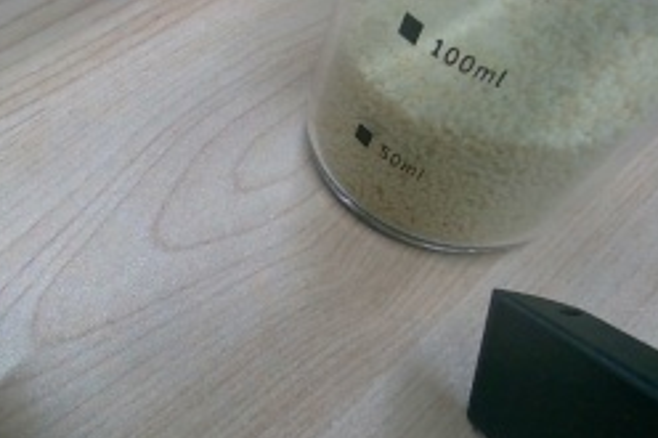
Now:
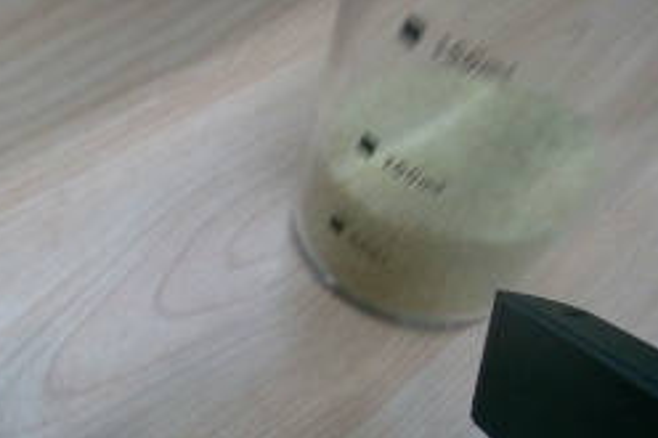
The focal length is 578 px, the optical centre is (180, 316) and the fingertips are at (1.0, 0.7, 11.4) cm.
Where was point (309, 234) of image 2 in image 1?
[326, 152]
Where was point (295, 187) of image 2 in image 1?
[309, 98]
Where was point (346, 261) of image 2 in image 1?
[371, 180]
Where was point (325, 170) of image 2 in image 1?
[350, 70]
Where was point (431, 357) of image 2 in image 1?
[468, 286]
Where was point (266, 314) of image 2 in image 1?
[280, 244]
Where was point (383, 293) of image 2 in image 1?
[414, 215]
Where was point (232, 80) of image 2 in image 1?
out of view
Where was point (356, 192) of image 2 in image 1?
[390, 93]
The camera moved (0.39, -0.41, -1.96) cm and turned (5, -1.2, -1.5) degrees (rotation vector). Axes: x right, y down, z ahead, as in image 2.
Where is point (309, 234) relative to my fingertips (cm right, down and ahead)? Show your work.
Match in image 1: (326, 152)
Lens distortion: small
Corrected for the turn = (326, 152) rotated by (-5, 1.2, 1.5) degrees = (339, 209)
Shift in x = 339 - 309 = 30 px
Pixels from centre = 339 - 180 = 159 px
Depth = (focal length * move right - pixels from centre * move ahead) / shift = (578 * 0.39 - 159 * (-1.96)) / 30 = (225.42 - (-311.64)) / 30 = 537.06 / 30 = 17.9 cm
Right of the camera = (x - centre x) * depth / focal length = (309 - 180) * 17.9 / 578 = 4.0 cm
Down from the camera = (y - centre y) * depth / focal length = (234 - 316) * 17.9 / 578 = -2.5 cm
From the fingertips = (right, down, depth) - fingertips = (4.0, -2.5, 17.9) - (1.0, 0.7, 11.4) = (3.0, -3.2, 6.5) cm
If I closed now, would that point be between the fingertips? no
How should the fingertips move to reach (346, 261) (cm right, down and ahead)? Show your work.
Match in image 1: (371, 180)
Lens distortion: small
Corrected for the turn = (371, 180) rotated by (-5, 1.2, 1.5) degrees = (384, 237)
Shift in x = 384 - 346 = 38 px
Pixels from centre = 384 - 180 = 204 px
Depth = (focal length * move right - pixels from centre * move ahead) / shift = (578 * 0.39 - 204 * (-1.96)) / 38 = (225.42 - (-399.84)) / 38 = 625.26 / 38 = 16.5 cm
Right of the camera = (x - centre x) * depth / focal length = (346 - 180) * 16.5 / 578 = 4.7 cm
Down from the camera = (y - centre y) * depth / focal length = (261 - 316) * 16.5 / 578 = -1.6 cm
From the fingertips = (right, down, depth) - fingertips = (4.7, -1.6, 16.5) - (1.0, 0.7, 11.4) = (3.7, -2.3, 5.1) cm
If I closed now, would that point be between the fingertips? no
